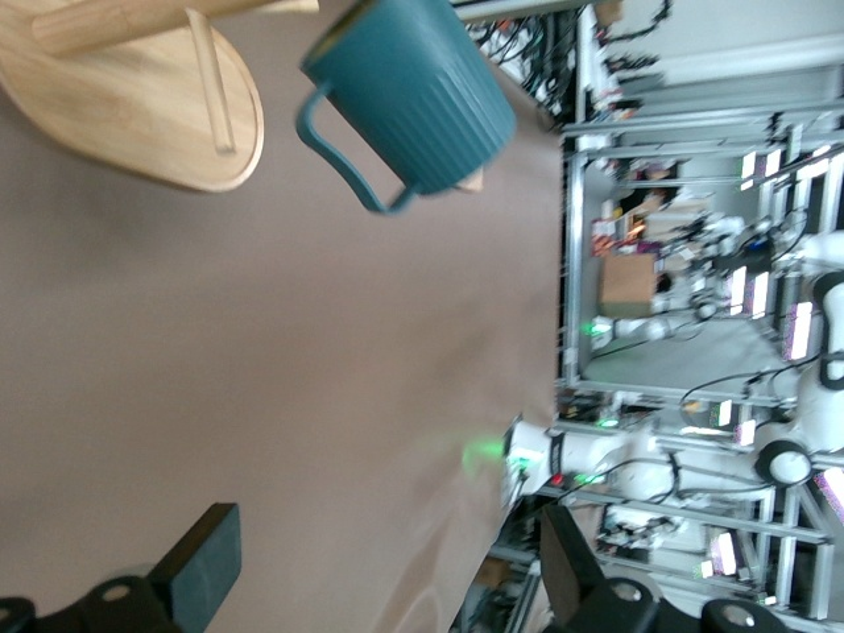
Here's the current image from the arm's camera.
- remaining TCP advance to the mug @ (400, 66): 93 millimeters
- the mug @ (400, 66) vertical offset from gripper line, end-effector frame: up: 176 millimeters
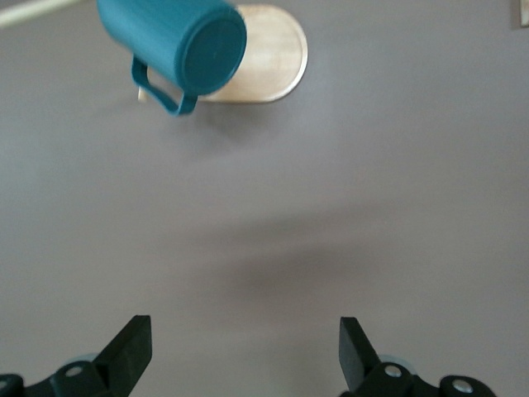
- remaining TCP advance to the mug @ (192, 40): 78 millimeters
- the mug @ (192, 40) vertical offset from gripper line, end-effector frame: up: 171 millimeters
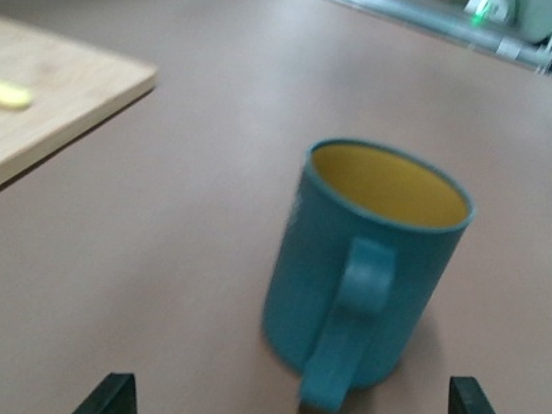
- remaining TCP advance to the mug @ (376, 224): 43 millimeters
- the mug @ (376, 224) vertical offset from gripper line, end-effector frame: up: 44 millimeters
